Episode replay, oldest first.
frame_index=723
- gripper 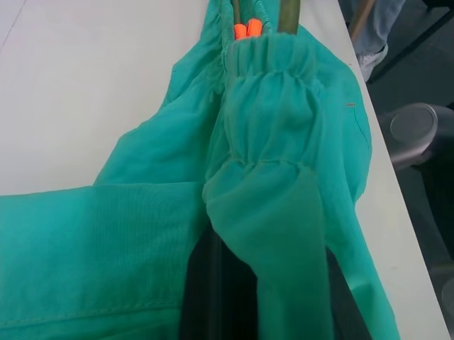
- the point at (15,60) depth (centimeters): 27
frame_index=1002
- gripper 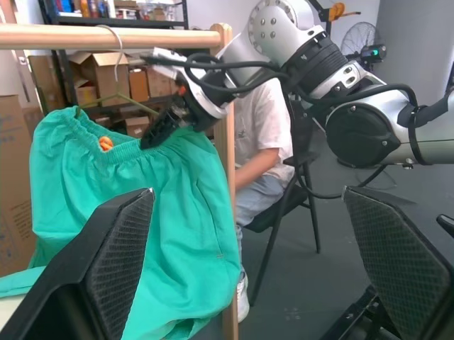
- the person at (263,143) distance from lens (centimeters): 92
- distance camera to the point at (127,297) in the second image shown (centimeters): 8
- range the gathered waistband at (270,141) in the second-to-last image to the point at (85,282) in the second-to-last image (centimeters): 7
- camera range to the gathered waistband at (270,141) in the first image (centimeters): 7
